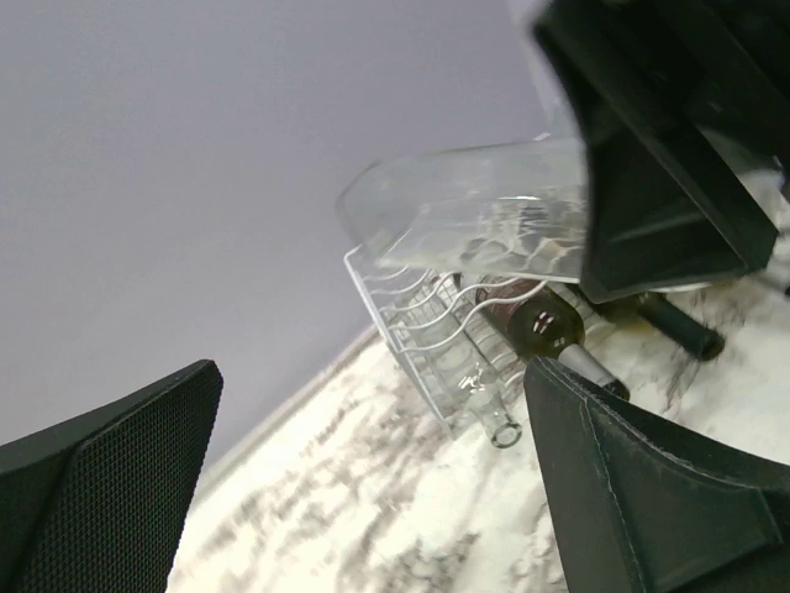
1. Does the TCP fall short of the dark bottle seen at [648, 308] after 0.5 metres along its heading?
no
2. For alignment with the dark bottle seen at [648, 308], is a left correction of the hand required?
no
